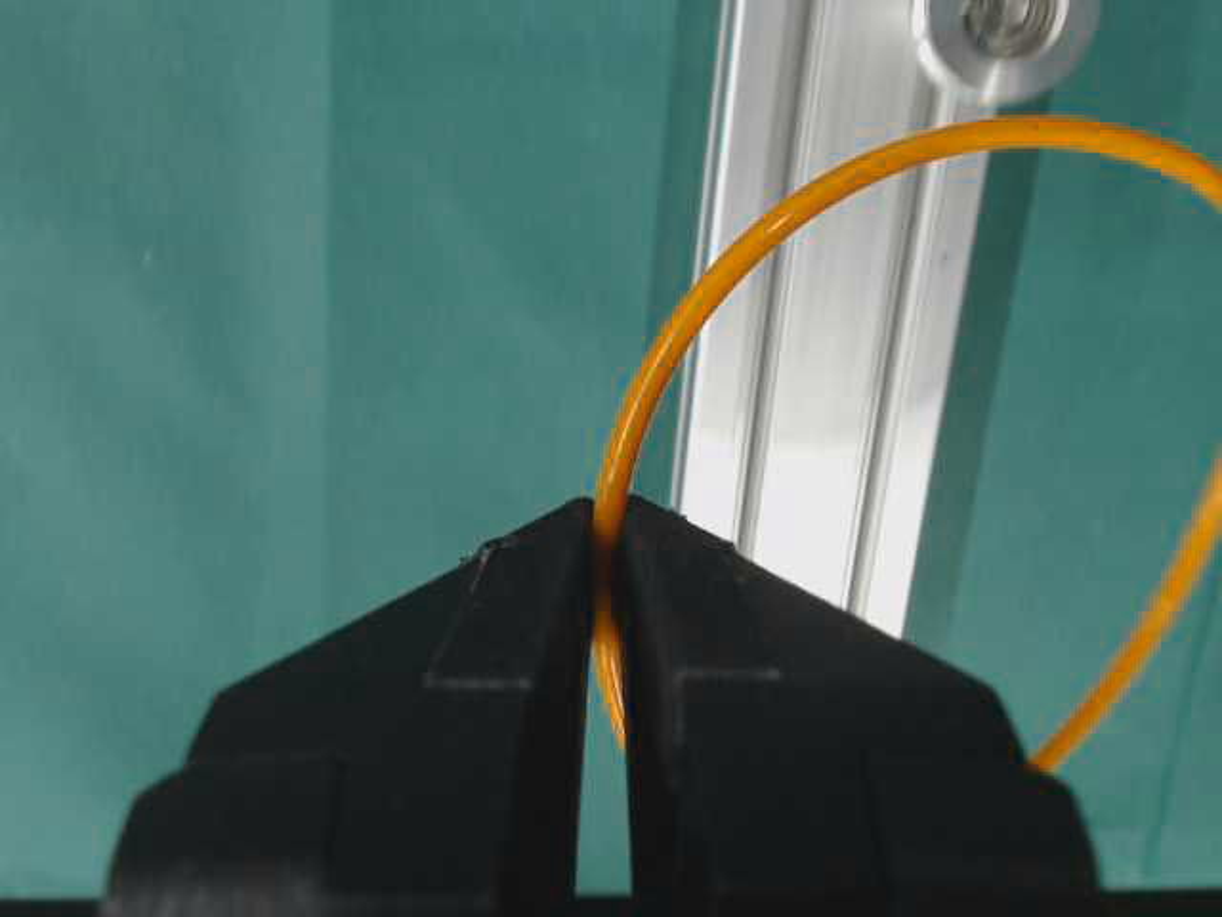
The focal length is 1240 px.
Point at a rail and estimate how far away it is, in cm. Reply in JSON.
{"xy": [841, 383], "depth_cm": 29.2}
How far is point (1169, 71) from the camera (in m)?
0.29
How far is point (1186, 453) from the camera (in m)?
0.33
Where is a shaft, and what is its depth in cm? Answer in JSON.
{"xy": [1003, 29], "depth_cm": 22.6}
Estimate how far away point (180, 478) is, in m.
0.32
